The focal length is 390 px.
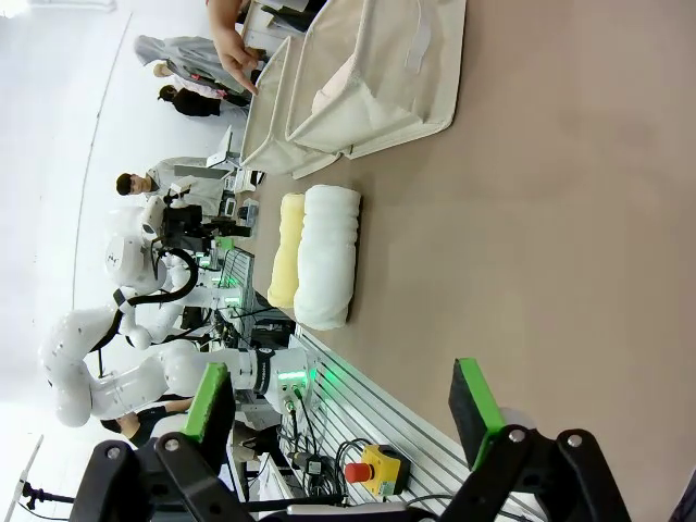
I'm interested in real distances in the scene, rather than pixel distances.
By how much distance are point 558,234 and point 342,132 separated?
319 mm

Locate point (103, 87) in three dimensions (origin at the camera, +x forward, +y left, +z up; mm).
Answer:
(4337, 3428, 2543)

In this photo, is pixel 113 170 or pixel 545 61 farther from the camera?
pixel 113 170

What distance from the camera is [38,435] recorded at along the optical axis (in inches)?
117.02

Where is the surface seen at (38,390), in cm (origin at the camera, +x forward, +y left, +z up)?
(381.3, 403.8, -156.5)

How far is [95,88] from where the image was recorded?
427.1 cm

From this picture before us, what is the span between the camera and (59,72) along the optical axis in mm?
3933

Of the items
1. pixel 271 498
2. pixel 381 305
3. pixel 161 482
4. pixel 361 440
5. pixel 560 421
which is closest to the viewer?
pixel 161 482

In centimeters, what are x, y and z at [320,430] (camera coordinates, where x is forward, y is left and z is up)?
(97.9, 7.8, -41.9)

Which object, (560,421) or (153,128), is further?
(153,128)

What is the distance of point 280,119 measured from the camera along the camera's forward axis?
625 mm

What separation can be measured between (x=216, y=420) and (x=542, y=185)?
0.992 ft

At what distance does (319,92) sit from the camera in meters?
0.602

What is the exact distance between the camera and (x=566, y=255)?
0.905 ft

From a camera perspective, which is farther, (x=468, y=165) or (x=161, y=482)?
(x=468, y=165)

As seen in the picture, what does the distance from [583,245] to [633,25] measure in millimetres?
188

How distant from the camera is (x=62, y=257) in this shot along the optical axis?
4084 millimetres

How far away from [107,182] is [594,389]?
216.18 inches

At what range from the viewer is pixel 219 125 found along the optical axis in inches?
197.88

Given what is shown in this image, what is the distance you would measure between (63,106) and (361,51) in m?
5.731

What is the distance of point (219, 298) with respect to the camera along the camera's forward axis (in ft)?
6.854

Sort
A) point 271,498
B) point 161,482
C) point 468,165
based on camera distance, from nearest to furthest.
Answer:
point 161,482 → point 468,165 → point 271,498

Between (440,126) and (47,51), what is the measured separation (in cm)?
628.4
